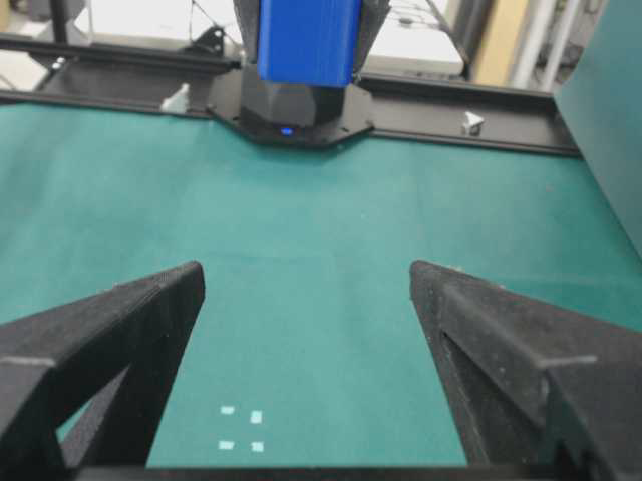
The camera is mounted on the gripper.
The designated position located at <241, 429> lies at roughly 43 cm from the camera.
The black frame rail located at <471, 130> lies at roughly 79 cm from the camera.
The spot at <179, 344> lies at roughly 14 cm from the camera.
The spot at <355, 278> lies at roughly 57 cm from the camera.
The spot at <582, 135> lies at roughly 79 cm from the camera.
